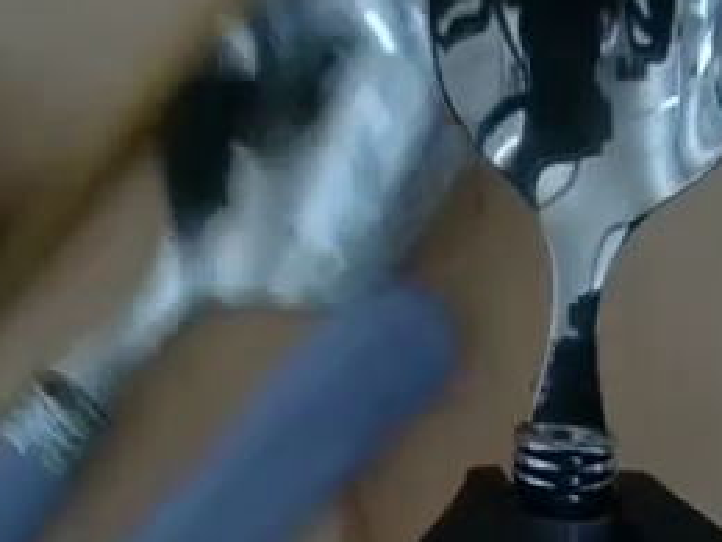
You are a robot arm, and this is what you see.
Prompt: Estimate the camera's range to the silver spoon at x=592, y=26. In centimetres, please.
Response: 8.7

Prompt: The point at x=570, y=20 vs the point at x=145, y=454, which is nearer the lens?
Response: point at x=570, y=20

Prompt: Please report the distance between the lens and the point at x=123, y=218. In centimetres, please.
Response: 13.2

